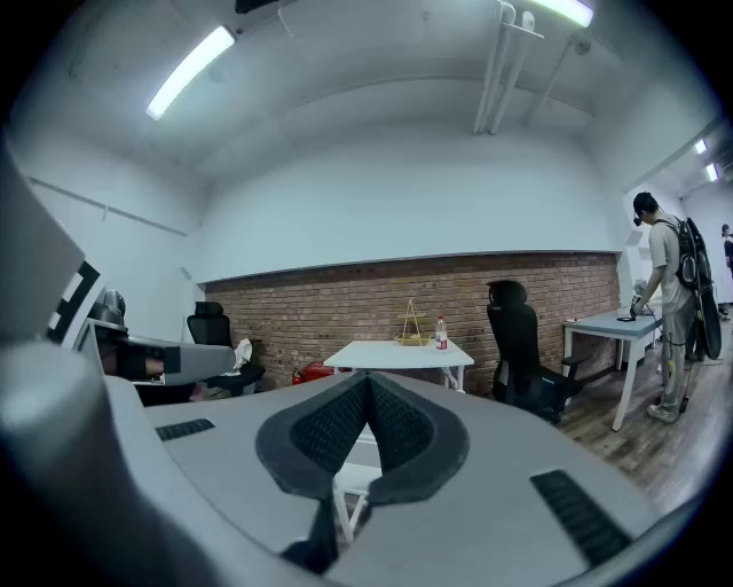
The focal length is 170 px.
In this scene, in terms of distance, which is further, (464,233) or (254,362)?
(254,362)

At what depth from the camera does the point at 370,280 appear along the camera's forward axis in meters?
1.52

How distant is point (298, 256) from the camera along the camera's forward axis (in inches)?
60.50

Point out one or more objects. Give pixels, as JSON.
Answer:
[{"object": "person", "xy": [675, 304]}, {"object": "chair", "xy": [352, 477]}]

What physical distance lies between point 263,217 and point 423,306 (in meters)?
1.88

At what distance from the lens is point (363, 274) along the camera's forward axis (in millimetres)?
1535

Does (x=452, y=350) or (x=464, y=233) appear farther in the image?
(x=464, y=233)

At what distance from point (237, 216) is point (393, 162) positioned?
6.306 feet

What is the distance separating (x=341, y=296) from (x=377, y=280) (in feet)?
1.16

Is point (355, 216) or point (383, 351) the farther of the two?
point (355, 216)

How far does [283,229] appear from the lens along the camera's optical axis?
160.0 cm

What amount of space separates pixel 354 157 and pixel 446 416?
1.99m

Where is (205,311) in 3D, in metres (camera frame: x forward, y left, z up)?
(1.428, 1.701, -0.239)

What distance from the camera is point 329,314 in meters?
1.56

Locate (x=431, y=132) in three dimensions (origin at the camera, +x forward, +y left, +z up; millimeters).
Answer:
(1362, -647, 1592)

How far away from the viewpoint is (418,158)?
1.37 m

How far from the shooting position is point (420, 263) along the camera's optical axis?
1438mm

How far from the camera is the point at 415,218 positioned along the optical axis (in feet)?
4.41
